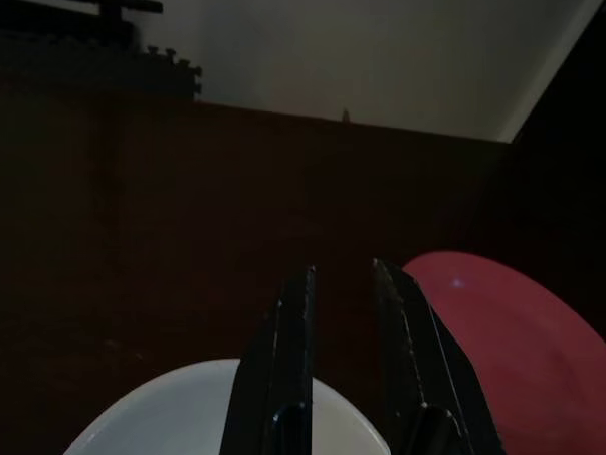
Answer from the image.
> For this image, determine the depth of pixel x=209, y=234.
13.3 in
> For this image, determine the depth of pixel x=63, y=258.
11.3 in
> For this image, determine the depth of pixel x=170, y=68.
41.6 in
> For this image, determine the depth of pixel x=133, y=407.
7.5 in
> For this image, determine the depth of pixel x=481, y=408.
2.7 in
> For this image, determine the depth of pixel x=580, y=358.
12.9 in
